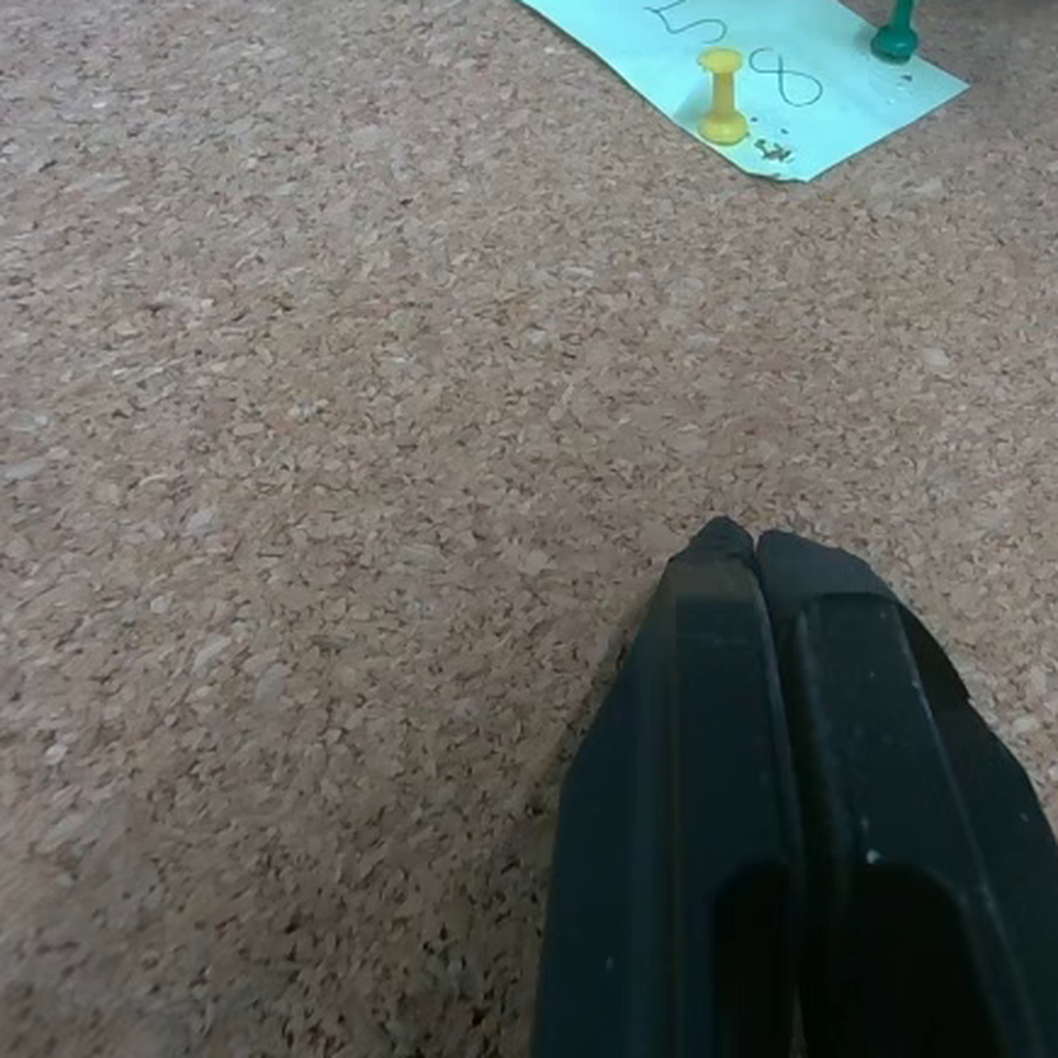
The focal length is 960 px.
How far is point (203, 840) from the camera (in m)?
0.084
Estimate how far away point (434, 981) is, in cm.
8.1
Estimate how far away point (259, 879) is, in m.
0.083
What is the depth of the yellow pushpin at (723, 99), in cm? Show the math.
Physical span ≈ 1.4 cm
Opposite edges: (723, 47), (723, 144)
Span in the image = 144 - 47 = 97 px
Depth = focal length · physical span / span in the image = 960 · 1.4 / 97 = 13.9 cm
